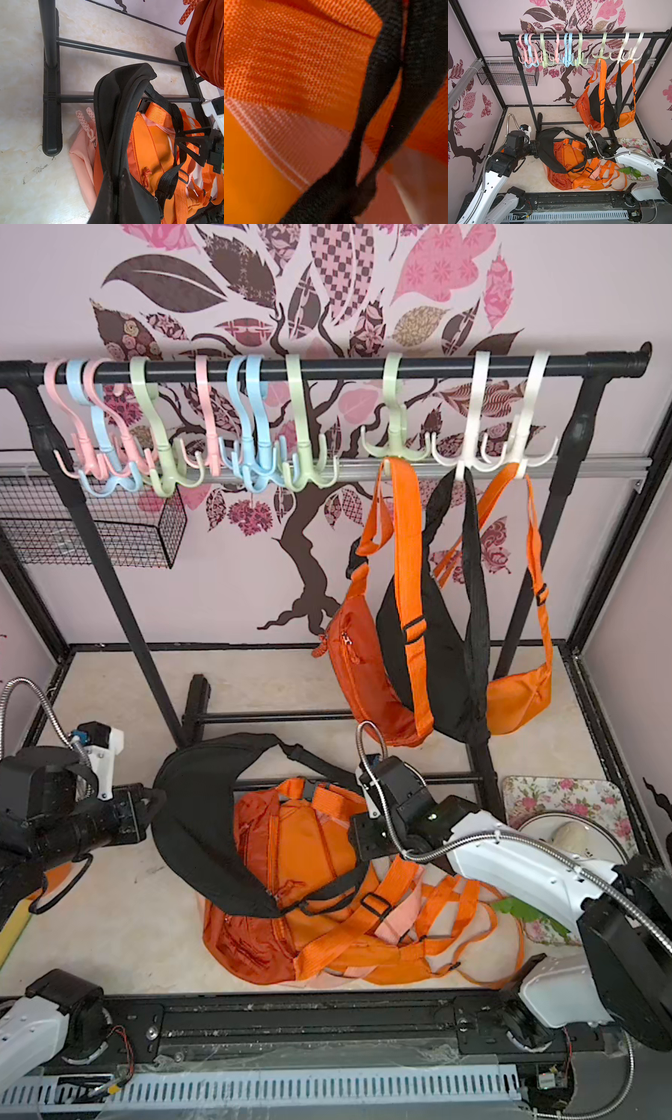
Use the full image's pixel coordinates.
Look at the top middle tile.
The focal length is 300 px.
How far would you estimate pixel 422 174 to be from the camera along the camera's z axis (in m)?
0.16

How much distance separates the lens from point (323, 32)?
0.11 meters

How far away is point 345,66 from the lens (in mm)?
118

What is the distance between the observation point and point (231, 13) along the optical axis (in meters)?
0.09

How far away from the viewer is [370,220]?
134 mm

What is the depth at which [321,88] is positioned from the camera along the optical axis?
0.12m

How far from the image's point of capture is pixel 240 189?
143 millimetres

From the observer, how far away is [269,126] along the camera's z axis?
121mm

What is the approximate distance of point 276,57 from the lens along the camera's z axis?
0.350 feet
